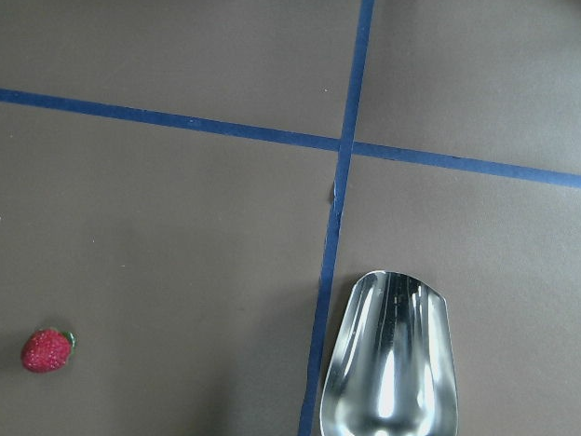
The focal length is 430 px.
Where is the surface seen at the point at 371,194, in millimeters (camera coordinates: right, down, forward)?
(65, -19, 342)

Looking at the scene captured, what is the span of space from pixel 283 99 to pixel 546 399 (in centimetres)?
31.9

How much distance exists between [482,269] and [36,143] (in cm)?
36.4

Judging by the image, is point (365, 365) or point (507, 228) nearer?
point (365, 365)

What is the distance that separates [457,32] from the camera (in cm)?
34.7

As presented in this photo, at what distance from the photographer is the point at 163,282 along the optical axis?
335 millimetres

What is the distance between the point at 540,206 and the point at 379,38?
0.614ft

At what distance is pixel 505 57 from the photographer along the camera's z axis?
34.8cm

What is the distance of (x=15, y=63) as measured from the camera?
1.093 ft

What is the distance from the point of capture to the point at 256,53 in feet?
1.117

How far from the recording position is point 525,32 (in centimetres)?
34.9

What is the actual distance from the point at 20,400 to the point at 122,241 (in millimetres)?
144

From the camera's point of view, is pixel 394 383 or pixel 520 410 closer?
pixel 394 383

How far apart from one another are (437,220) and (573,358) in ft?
0.515

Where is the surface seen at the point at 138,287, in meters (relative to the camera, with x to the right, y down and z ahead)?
(-0.118, 0.054, 0.334)

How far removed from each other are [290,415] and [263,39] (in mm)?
297

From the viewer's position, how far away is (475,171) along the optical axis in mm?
346

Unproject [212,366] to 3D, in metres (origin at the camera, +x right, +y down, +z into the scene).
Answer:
(-0.061, 0.116, 0.336)

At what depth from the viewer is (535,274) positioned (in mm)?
346

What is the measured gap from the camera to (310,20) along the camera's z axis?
0.343 metres
